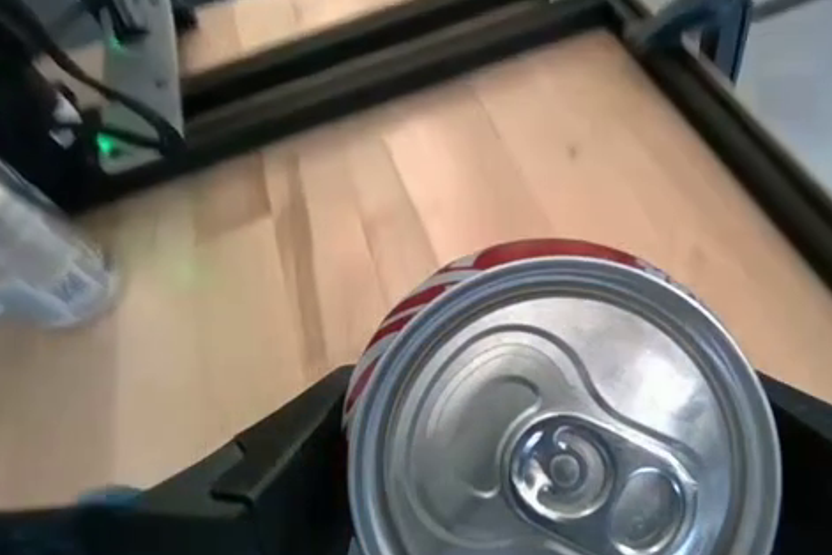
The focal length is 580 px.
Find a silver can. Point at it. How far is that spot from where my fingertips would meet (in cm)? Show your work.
Where the fingertips would meet: at (554, 401), depth ≈ 10.9 cm
Silver can: at (566, 455), depth ≈ 6.9 cm
Forward = object depth - fingertip depth = 6.9 - 10.9 = -4.0 cm
Right of the fingertips ≈ -0.2 cm
Down from the fingertips ≈ 0.0 cm
Straight-line distance = √(forward² + right² + down²) = √((-4.0)² + (-0.2)² + 0.0²) = 4.0 cm
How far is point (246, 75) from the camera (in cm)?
38.9
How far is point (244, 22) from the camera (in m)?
0.447
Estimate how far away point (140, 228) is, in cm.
35.0
